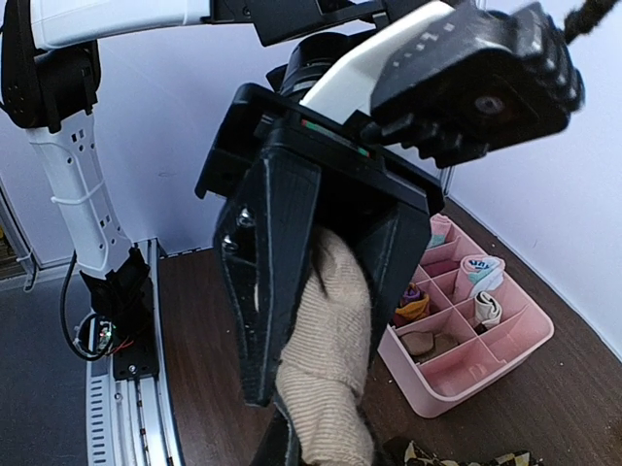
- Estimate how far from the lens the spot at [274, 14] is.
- 0.144 meters
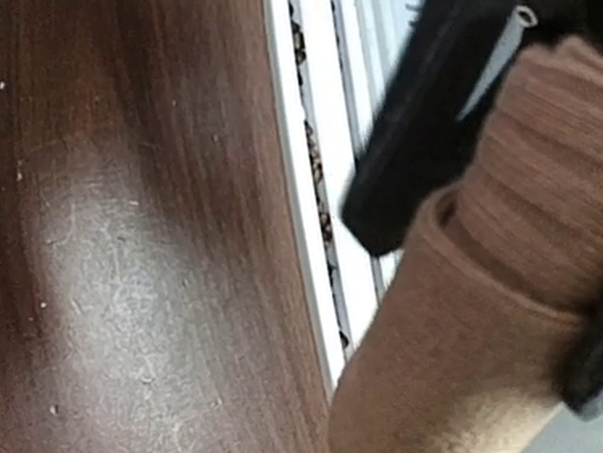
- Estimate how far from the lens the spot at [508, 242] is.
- 0.061 meters
